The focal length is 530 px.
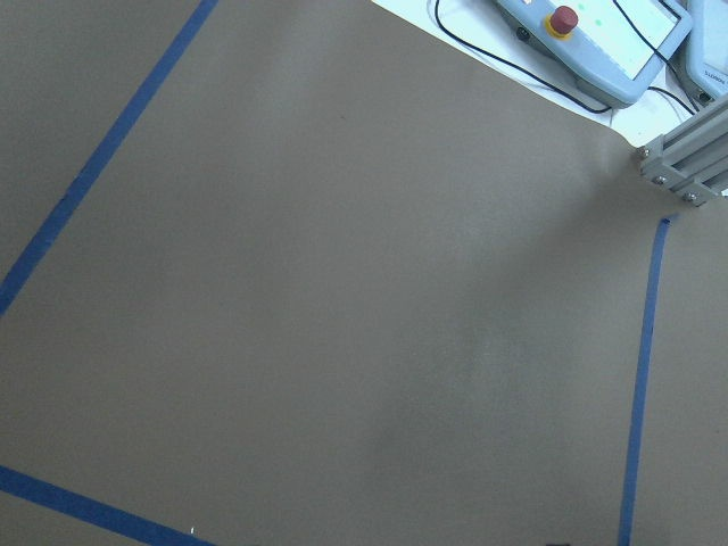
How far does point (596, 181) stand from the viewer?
43.6 centimetres

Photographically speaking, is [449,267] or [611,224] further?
[611,224]

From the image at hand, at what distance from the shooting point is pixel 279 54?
379mm

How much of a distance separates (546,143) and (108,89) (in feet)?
1.067

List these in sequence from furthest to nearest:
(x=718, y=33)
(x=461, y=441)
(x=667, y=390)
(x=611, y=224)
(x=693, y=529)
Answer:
1. (x=718, y=33)
2. (x=611, y=224)
3. (x=667, y=390)
4. (x=693, y=529)
5. (x=461, y=441)

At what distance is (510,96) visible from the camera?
1.433 feet

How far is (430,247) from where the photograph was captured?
367 mm

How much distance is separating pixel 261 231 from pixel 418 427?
155 mm

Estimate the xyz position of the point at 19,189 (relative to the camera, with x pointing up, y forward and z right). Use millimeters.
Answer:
(49, 295, -193)

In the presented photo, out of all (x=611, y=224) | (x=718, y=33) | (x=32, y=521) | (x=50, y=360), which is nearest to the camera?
(x=32, y=521)

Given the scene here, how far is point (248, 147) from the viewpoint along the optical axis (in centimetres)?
34.8

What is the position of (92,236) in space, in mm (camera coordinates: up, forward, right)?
(23, 299, -154)

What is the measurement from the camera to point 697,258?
44.5 cm

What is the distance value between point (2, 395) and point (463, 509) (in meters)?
0.257

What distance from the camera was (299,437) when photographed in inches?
11.78

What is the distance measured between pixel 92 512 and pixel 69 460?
28 mm

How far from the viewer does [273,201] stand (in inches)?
13.42

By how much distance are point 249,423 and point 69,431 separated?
8.9 centimetres

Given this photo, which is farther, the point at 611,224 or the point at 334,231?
the point at 611,224

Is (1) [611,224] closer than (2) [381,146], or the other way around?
(2) [381,146]

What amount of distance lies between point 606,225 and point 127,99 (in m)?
0.362

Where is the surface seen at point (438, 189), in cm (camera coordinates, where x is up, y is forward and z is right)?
(6.3, 38.4, 5.4)

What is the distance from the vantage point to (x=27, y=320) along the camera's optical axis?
0.276 metres
